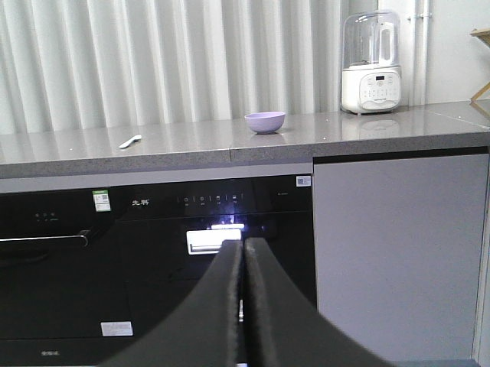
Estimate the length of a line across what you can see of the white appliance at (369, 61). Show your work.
True span ~ 21.4 cm
Edge pixels: (343, 61), (398, 61)
Span in pixels = 398 - 343 = 55 px
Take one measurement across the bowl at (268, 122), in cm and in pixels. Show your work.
True span ~ 11.9 cm
Edge pixels: (247, 122), (282, 122)
Span in pixels = 282 - 247 = 35 px
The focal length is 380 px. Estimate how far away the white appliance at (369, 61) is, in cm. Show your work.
Distance from the camera = focal length * true span / span in pixels = 380 * 21.4 / 55 = 147.9 cm
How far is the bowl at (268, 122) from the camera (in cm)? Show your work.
Distance from the camera = focal length * true span / span in pixels = 380 * 11.9 / 35 = 129.2 cm
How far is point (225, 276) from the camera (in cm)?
8.5
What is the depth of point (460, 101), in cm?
155.2
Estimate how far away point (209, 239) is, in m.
1.12
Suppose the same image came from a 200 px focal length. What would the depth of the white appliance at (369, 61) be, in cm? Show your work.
Distance from the camera = focal length * true span / span in pixels = 200 * 21.4 / 55 = 77.8 cm
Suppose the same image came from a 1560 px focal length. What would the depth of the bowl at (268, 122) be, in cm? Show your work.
Distance from the camera = focal length * true span / span in pixels = 1560 * 11.9 / 35 = 530.4 cm
